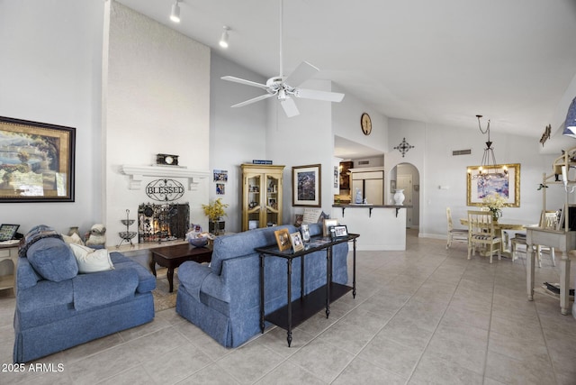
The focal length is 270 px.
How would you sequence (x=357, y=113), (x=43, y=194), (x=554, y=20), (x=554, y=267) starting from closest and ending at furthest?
1. (x=554, y=20)
2. (x=43, y=194)
3. (x=554, y=267)
4. (x=357, y=113)

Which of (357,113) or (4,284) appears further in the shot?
(357,113)

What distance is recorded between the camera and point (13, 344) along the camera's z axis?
2273 mm

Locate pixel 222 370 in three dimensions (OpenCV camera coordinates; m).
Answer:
(-0.48, 1.31, 2.03)

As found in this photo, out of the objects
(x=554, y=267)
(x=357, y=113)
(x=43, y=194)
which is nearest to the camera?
(x=43, y=194)

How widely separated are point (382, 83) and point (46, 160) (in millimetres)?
5787

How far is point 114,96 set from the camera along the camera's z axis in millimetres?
4297

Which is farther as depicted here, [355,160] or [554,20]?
[355,160]

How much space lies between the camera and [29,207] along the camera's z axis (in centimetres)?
394

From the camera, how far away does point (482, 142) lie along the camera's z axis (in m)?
7.18

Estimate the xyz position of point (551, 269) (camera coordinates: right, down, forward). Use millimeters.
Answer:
(4545, 1321, 4727)

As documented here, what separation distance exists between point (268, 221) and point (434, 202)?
16.1 feet

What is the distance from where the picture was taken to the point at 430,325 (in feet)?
8.93

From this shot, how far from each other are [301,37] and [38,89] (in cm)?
393

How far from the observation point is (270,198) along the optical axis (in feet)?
21.3

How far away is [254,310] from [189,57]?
16.0 feet

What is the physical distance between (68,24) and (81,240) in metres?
3.34

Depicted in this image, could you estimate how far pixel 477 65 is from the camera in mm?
3547

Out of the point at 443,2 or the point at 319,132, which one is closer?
the point at 443,2

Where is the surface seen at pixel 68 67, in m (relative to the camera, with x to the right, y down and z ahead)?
(-3.40, -1.94, 4.25)

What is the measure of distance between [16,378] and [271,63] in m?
5.81

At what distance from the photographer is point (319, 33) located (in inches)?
153

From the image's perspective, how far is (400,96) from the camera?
5863 millimetres
